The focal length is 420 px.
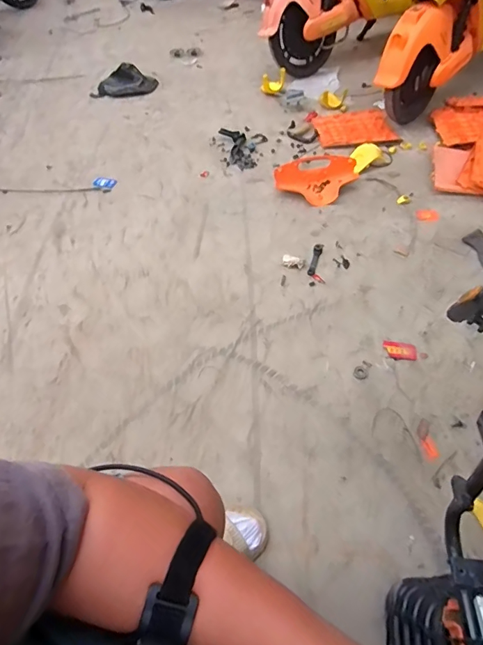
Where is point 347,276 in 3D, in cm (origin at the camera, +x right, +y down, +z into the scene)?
(32.3, -14.1, 126.6)

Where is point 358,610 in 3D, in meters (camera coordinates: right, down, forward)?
(0.210, 0.516, 0.745)

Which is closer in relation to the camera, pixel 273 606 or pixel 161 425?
pixel 273 606

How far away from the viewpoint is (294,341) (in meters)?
1.13

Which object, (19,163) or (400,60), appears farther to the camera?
(19,163)

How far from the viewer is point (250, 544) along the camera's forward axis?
0.79 m

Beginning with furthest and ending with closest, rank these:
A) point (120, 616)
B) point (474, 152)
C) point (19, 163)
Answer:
point (19, 163) > point (474, 152) > point (120, 616)

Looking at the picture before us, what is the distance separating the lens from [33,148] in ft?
6.11

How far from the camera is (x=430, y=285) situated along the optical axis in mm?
1221

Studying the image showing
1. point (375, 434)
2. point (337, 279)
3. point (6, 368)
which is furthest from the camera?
point (337, 279)

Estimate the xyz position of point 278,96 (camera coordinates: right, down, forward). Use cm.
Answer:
(18.0, -109.0, 200.6)

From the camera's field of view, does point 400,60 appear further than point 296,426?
Yes

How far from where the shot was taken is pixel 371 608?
29.32 inches

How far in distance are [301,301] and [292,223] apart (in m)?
0.34

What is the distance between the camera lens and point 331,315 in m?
1.18

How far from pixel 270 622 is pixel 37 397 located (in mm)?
948

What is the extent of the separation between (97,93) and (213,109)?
64.3cm

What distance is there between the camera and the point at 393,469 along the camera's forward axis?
90.5cm

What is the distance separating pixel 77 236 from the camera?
4.775 ft

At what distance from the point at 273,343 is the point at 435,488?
50.6cm

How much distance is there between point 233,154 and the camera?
1.71 meters

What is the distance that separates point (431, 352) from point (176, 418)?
670mm

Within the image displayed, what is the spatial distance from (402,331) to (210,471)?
2.050ft
